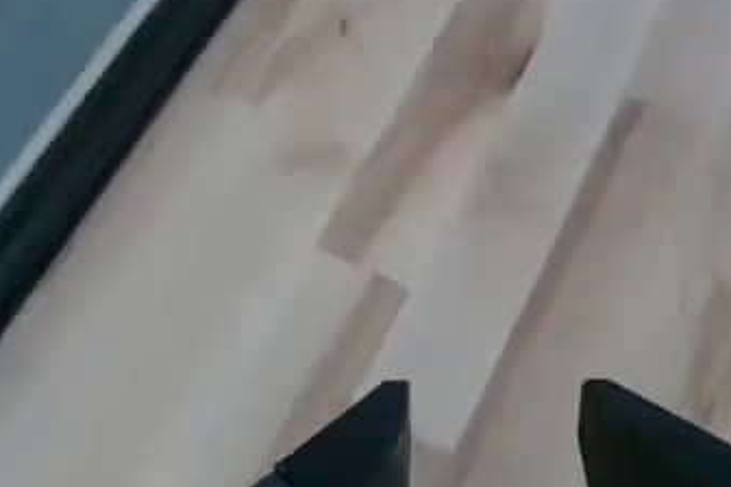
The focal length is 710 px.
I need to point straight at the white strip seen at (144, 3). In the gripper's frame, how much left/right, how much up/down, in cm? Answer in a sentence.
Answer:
The alignment correction needed for the white strip seen at (144, 3) in the gripper's own frame is 15 centimetres to the left and 7 centimetres up.
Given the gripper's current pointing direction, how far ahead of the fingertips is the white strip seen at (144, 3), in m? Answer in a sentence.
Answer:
The remaining forward travel before the fingers are even with the white strip seen at (144, 3) is 0.26 metres.
